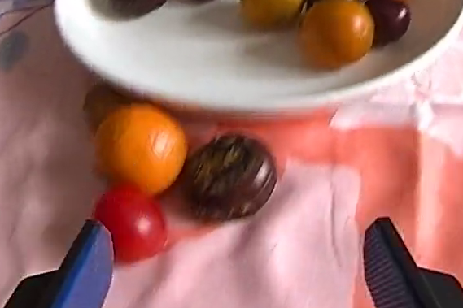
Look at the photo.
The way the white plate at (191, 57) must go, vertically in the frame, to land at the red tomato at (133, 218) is down.
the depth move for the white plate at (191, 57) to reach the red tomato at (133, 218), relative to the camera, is closer
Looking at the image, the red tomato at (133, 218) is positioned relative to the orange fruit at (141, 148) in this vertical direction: down.
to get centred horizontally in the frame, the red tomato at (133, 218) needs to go right.
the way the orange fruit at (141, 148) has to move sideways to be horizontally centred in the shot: right.
